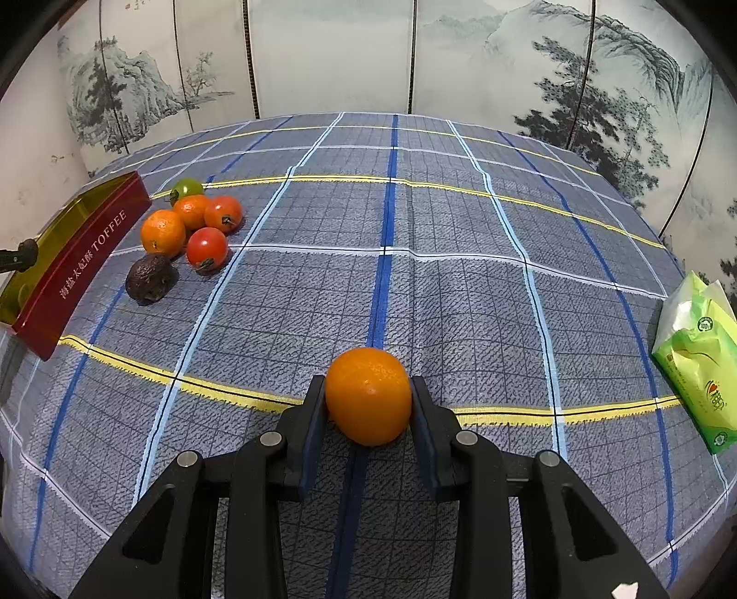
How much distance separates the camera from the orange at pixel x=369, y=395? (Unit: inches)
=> About 3.7in
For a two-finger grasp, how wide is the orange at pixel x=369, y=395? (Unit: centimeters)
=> About 3.2cm
